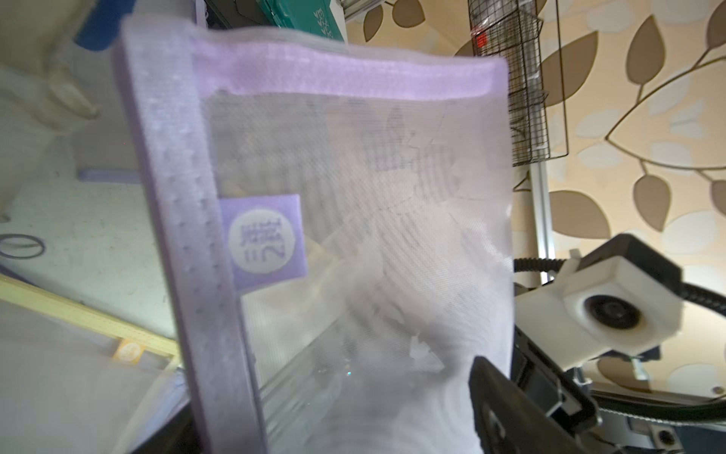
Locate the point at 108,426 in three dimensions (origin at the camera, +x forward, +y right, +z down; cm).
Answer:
(22.8, -22.8, 16.8)

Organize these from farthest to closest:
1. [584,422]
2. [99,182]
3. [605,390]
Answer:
[605,390] → [99,182] → [584,422]

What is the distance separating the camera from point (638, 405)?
55.0cm

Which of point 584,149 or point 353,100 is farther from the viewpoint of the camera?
point 584,149

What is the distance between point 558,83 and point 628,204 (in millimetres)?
277

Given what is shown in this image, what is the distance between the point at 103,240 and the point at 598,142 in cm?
80.9

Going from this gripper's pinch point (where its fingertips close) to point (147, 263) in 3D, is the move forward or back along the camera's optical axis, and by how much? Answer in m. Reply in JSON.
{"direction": "forward", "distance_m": 0.168}

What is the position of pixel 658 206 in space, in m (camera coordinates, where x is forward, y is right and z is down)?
(0.505, 0.591, -0.037)

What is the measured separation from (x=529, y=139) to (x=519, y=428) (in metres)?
0.629

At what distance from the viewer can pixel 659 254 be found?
13.1cm

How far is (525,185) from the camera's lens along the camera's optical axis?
59.1 cm

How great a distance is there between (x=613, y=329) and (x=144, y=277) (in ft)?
1.252

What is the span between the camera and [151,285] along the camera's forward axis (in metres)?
0.264

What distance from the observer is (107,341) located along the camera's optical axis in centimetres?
23.2

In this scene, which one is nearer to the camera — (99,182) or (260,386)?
(260,386)

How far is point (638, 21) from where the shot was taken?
0.476 metres

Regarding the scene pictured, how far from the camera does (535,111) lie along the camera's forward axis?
1.780 feet

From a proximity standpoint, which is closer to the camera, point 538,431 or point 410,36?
point 538,431

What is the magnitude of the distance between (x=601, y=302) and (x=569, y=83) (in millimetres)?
589

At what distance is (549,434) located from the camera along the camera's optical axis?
0.060 metres

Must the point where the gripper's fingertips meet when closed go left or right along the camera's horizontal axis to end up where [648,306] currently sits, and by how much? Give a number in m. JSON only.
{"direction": "right", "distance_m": 0.138}

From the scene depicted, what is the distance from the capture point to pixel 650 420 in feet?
1.727

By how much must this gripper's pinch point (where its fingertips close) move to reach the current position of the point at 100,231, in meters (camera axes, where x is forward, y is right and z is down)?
(0.139, -0.242, -0.046)

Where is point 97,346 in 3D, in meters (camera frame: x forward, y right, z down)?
(0.226, -0.236, 0.101)

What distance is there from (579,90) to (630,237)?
0.566 m

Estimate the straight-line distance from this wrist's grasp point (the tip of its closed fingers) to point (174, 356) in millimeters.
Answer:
284

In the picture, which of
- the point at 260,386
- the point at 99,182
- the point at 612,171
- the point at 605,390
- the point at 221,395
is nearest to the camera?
the point at 221,395
